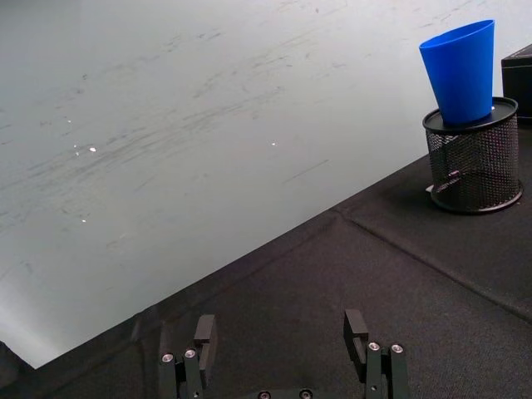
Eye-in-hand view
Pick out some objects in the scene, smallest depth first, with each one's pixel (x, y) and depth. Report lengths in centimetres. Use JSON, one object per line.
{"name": "blue plastic cup", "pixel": [458, 61], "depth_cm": 29.6}
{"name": "black mesh pen holder", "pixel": [474, 166], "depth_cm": 32.5}

